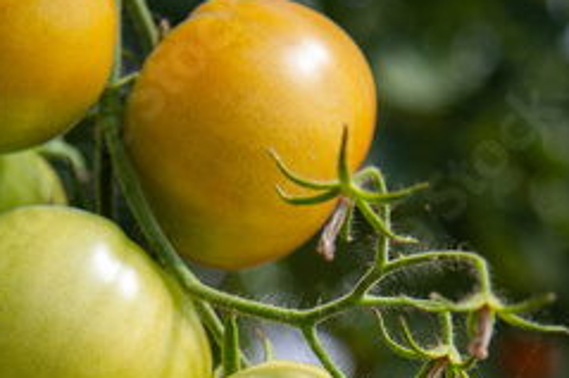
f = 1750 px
Operator: The tomato calyx seen at [348, 200]: how wide?
Robot: 3.4 cm
